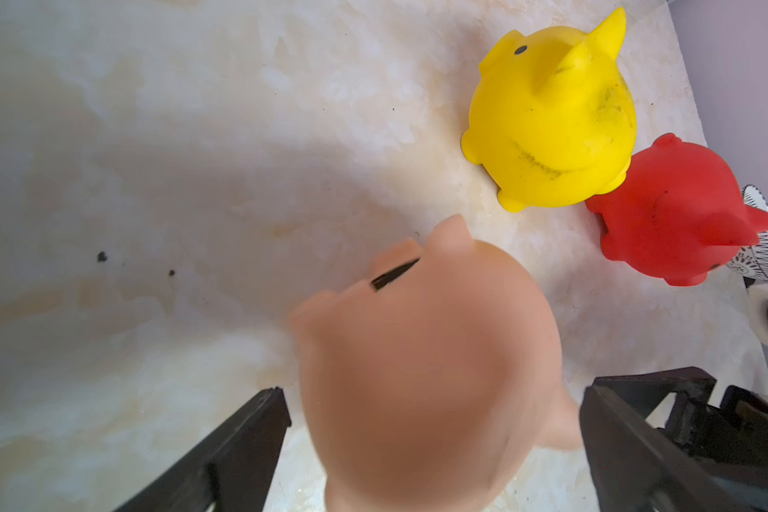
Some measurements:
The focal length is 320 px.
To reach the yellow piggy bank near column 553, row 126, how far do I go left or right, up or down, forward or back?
Right by 7.1cm / up by 5.3cm / forward by 12.7cm
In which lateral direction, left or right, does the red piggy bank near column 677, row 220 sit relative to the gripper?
Right
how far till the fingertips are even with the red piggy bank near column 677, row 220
16.7cm
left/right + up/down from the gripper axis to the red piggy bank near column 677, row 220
Right by 19.6cm / down by 2.2cm
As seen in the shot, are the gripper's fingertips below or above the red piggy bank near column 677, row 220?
Below
